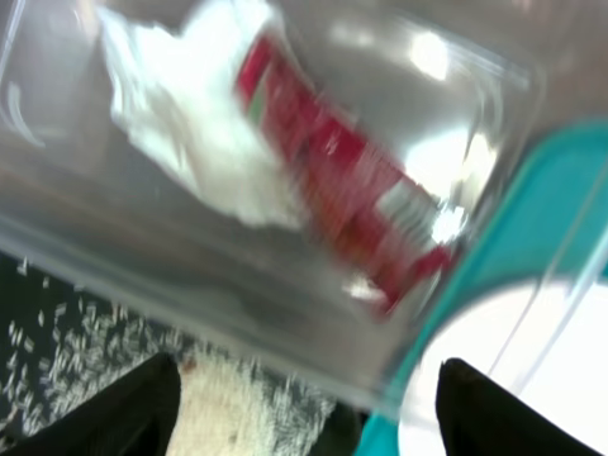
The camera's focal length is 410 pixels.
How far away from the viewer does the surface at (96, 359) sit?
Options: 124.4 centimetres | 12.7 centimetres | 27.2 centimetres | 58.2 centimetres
27.2 centimetres
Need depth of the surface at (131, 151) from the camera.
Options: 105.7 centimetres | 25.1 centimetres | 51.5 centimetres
25.1 centimetres
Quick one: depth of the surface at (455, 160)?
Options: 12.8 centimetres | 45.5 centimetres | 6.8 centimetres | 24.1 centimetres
24.1 centimetres
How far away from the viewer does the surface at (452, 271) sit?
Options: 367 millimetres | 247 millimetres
247 millimetres
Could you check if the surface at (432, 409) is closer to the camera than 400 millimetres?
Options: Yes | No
Yes
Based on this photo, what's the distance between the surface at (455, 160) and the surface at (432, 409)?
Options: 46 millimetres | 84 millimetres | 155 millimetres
155 millimetres
